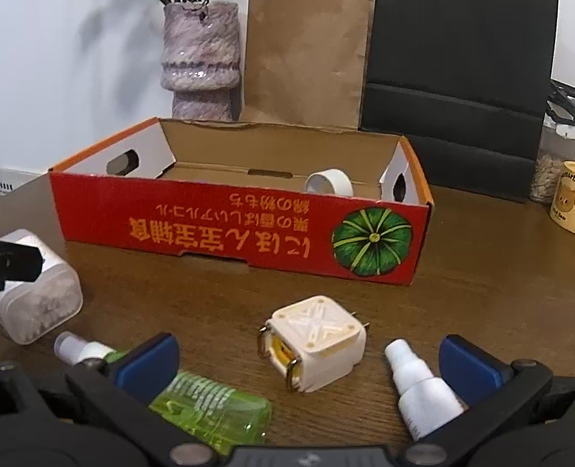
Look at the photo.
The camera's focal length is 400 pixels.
Q: From where the camera sits, does the surface at (10, 21) lie nearer than the surface at (52, 255)?
A. No
B. Yes
A: A
Q: Where along the depth axis is the surface at (71, 404), counting from the camera?
A. 0.150 meters
B. 0.076 meters
C. 0.296 meters
D. 0.585 meters
A: B
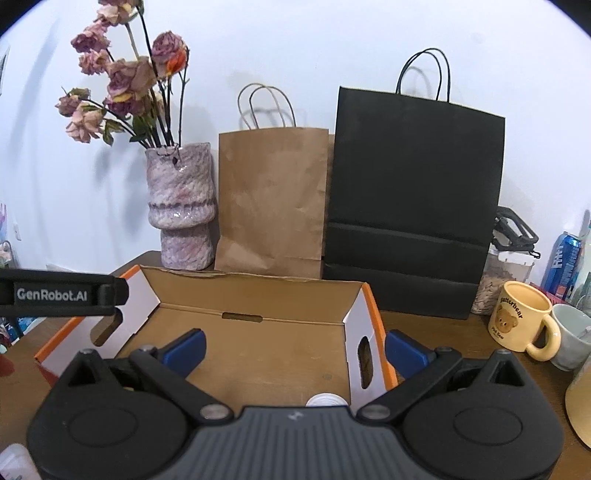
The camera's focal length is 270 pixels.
Q: From where the camera sits, does the surface at (271, 310) lie nearer than the surface at (70, 187)?
A. No
B. Yes
A: B
Q: Where along the depth axis is the surface at (335, 319), counting from the camera?
A. 0.372 meters
B. 0.653 meters
C. 1.145 meters
A: A
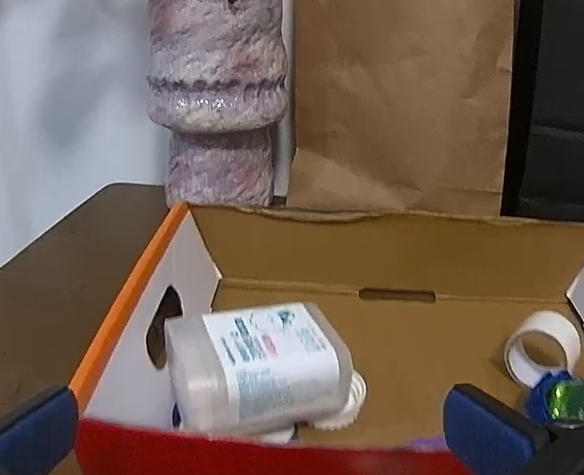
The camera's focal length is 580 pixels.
Q: From where the camera sits, does the surface at (53, 410) lie nearer than the surface at (529, 160)?
A. Yes
B. No
A: A
Q: Where along the depth axis is the surface at (34, 18), counting from the camera?
A. 0.613 meters
B. 0.925 meters
C. 0.406 meters
A: A
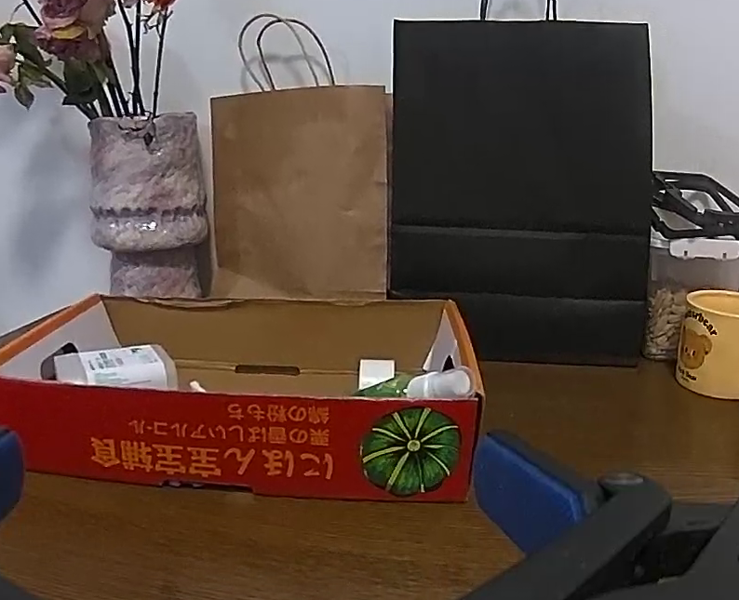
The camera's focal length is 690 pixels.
Q: From where the camera sits, does the surface at (142, 247) lie nearer than the surface at (693, 436)?
A. Yes
B. No
A: B
Q: Where along the depth axis is the surface at (560, 300), counting from the camera?
A. 0.380 meters
B. 1.124 meters
C. 0.654 meters
A: C
